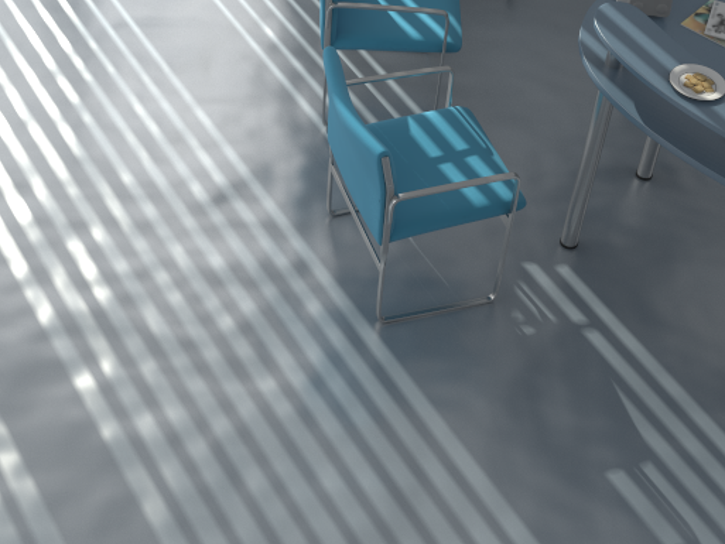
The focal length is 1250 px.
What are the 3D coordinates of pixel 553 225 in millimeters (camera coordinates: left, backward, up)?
(-651, -4236, 159)

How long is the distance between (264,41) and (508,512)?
2215 millimetres

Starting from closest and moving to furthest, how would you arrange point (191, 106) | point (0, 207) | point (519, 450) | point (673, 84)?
point (673, 84), point (519, 450), point (0, 207), point (191, 106)

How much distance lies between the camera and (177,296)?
3.91m

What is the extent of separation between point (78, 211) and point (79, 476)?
1026 millimetres

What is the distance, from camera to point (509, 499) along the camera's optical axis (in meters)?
3.47

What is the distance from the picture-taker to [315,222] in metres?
4.17

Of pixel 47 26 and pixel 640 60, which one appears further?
pixel 47 26

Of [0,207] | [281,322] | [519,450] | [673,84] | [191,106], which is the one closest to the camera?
[673,84]

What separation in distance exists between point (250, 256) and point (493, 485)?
111 cm

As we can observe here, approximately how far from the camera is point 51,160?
4.30 meters

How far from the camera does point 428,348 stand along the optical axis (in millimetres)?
3828

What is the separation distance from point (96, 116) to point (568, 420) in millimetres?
1984

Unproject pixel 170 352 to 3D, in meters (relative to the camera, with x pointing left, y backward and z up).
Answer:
(0.56, -3.76, -0.23)

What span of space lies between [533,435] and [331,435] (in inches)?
22.9

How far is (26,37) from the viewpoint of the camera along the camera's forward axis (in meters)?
4.74

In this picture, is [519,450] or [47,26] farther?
[47,26]

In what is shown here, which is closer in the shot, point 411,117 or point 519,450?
point 519,450

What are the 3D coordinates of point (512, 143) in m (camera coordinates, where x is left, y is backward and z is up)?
(-0.54, -4.52, 0.47)

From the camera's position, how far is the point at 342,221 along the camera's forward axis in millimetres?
4184

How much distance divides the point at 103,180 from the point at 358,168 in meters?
1.06

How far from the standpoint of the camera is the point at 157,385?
12.1 ft

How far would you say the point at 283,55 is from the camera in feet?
15.7
